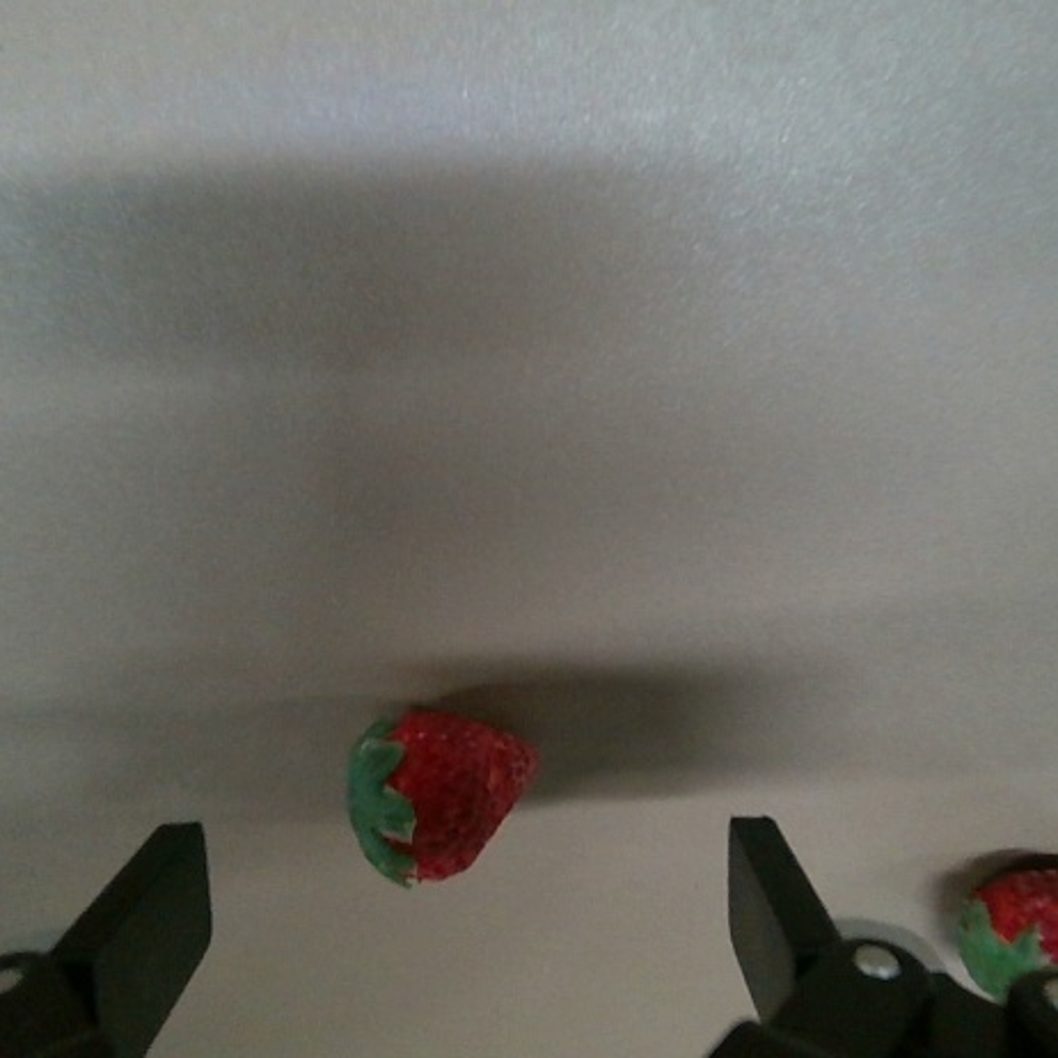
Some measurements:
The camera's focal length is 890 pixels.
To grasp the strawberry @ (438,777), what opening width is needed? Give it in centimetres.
Maybe 3.1 centimetres.
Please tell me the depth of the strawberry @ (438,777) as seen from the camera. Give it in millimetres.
The strawberry @ (438,777) sits about 166 millimetres away.
